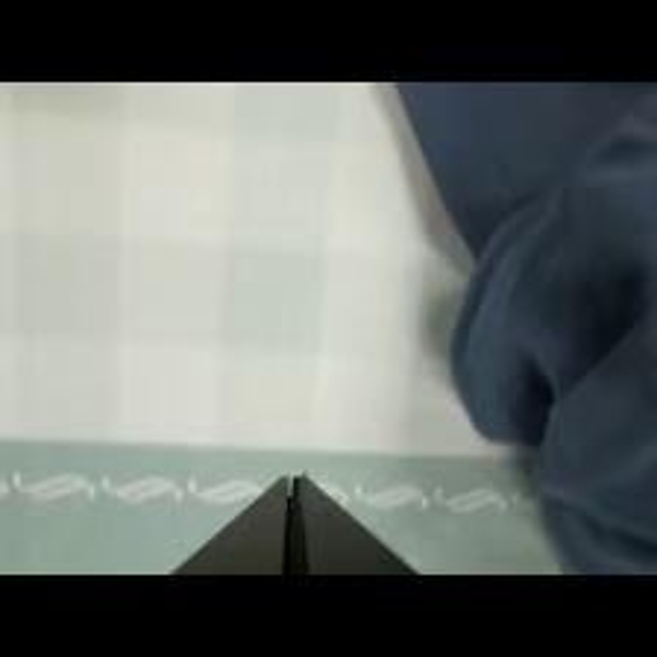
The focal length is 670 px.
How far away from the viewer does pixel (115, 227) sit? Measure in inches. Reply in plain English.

The distance between the lens and pixel (115, 227) is 10.4 in.

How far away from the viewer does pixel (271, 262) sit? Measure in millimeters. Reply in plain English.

The camera is separated from pixel (271, 262) by 275 mm.

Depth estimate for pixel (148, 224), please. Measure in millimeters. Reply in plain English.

Relative to the camera, pixel (148, 224) sits at a depth of 266 mm.

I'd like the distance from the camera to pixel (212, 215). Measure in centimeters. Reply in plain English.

Looking through the camera, pixel (212, 215) is about 26.7 cm away.

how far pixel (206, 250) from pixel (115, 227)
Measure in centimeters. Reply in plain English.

Measured point to point, pixel (206, 250) and pixel (115, 227) are 3.7 cm apart.

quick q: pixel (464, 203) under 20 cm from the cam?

no

